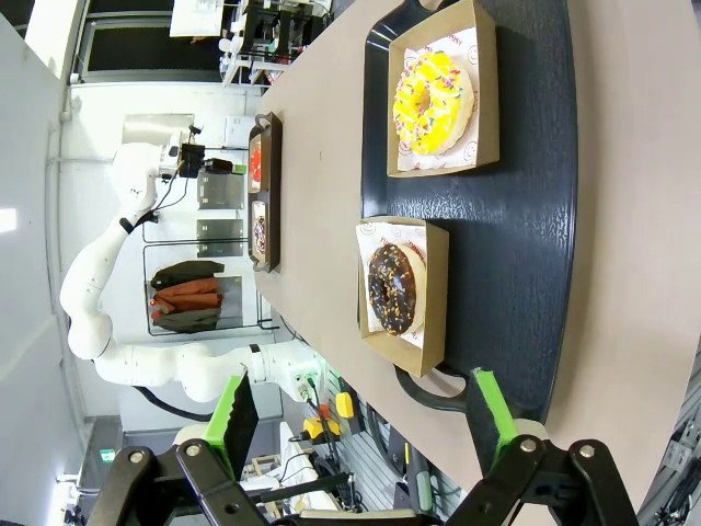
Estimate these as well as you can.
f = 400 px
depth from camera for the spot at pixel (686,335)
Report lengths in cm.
approx. 16.7 cm
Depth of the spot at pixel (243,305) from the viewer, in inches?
approx. 172.0 in
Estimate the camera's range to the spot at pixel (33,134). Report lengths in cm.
approx. 259.5 cm
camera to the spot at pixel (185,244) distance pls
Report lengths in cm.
approx. 403.0 cm
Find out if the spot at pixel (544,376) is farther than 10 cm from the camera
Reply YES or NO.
YES
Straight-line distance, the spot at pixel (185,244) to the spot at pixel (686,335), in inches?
approx. 171.4 in
